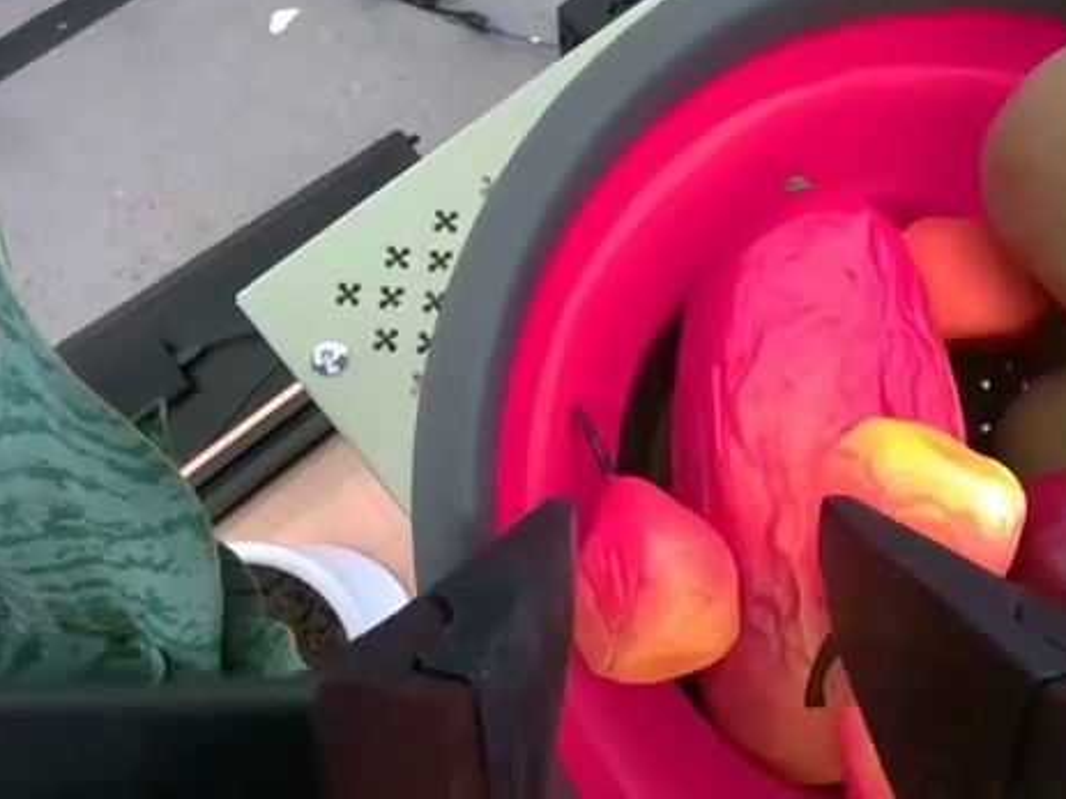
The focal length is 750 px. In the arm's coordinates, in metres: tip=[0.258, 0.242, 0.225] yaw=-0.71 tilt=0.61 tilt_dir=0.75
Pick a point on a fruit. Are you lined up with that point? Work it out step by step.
Fruit: at (850, 408)
Going straight down, the gripper lands at: (678, 530)
Error right in the image ≈ 0.032 m
Error up in the image ≈ 0.021 m
Image right, in the arm's axes = (cos(yaw), sin(yaw)) = (cos(-0.71), sin(-0.71)) = (0.758, -0.652)
Image up, in the arm's axes = (-sin(yaw), cos(yaw)) = (0.652, 0.758)
Move = error right · image right + error up · image up = 0.032 · (0.758, -0.652) + 0.021 · (0.652, 0.758) = (0.038, -0.005) m
New position = tip + move = (0.258, 0.242) + (0.038, -0.005) = (0.296, 0.237) m
Distance to move = √(0.038² + (-0.005)²) = 0.038 m
Lined up (within 0.02 m)? 0.038 ≥ 0.02, so no
